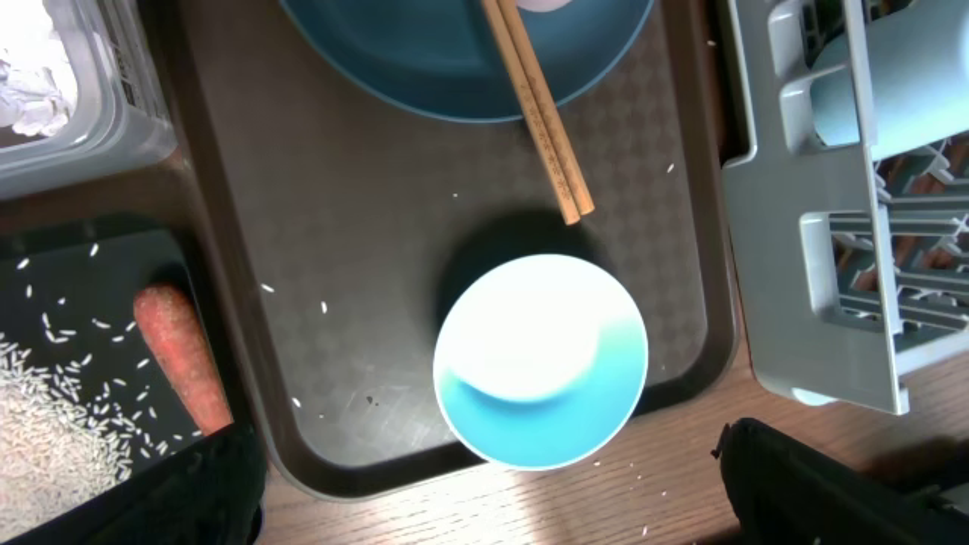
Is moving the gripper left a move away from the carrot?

no

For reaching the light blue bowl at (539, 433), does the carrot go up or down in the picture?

down

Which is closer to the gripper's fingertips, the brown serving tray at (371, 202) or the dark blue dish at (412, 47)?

the brown serving tray

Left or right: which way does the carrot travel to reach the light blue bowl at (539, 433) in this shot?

right

